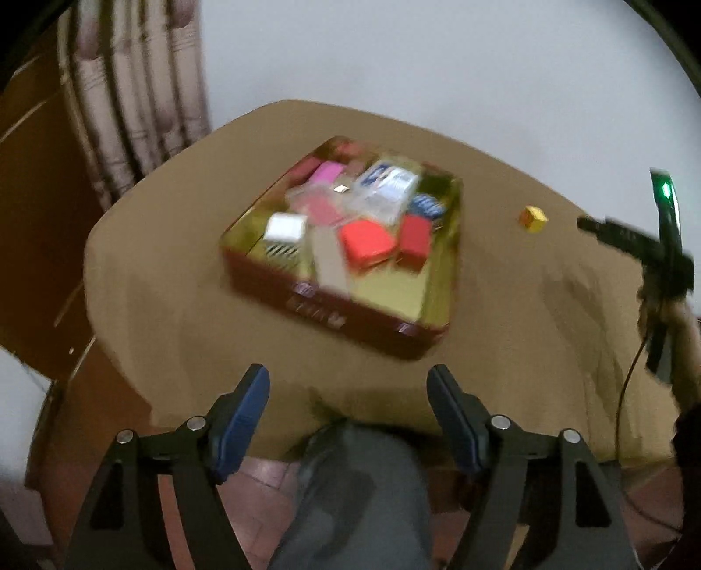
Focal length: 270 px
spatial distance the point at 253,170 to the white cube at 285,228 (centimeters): 18.2
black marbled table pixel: Not in view
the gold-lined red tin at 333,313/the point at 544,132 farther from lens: point at 544,132
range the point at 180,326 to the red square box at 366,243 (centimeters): 18.4
